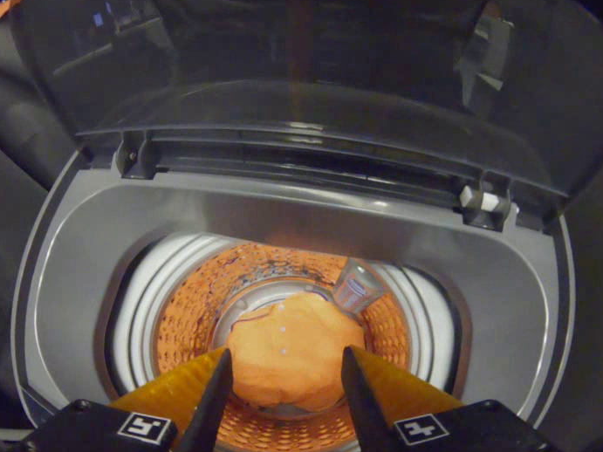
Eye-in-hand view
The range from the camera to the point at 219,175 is 162 mm.
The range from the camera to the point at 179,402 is 81 mm.
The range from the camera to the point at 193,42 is 106 mm.
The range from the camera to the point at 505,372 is 110 mm.
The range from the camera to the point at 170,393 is 88 mm.
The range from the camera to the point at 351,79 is 117 mm.
